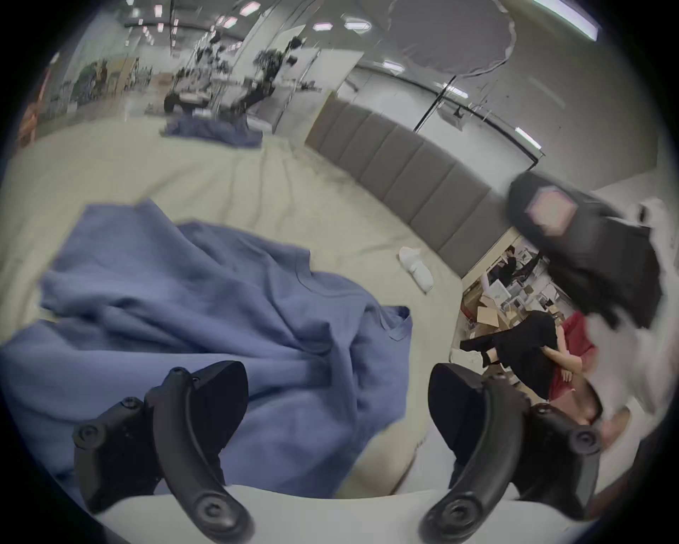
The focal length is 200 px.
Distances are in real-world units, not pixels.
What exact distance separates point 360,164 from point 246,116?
197.8cm

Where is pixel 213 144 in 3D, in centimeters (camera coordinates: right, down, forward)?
(-36.0, -36.8, 42.3)

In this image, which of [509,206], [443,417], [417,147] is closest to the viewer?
[443,417]

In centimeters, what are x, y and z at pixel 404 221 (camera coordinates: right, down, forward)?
(27.5, -21.7, 80.9)

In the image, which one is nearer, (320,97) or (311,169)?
(311,169)

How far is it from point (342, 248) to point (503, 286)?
83.73 inches

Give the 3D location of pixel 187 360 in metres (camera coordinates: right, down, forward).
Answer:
(-0.098, 0.056, 0.098)

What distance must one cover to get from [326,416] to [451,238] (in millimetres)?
777

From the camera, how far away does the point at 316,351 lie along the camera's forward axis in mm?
169

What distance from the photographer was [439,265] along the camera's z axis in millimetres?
665

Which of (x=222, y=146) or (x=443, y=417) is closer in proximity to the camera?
(x=443, y=417)

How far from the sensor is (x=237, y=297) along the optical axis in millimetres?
158

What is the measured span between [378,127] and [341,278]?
853 millimetres

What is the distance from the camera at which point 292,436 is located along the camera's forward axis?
0.357 ft

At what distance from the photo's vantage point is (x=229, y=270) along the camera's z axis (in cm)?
17.8

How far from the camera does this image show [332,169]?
0.82 meters

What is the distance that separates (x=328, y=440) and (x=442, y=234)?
2.600 feet

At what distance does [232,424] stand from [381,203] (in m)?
0.88

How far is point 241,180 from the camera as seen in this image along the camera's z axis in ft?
1.14

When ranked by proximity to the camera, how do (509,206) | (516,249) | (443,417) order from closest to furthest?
(443,417), (509,206), (516,249)

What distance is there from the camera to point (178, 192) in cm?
22.7

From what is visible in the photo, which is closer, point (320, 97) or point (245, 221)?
point (245, 221)

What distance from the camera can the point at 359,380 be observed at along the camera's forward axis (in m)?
0.17
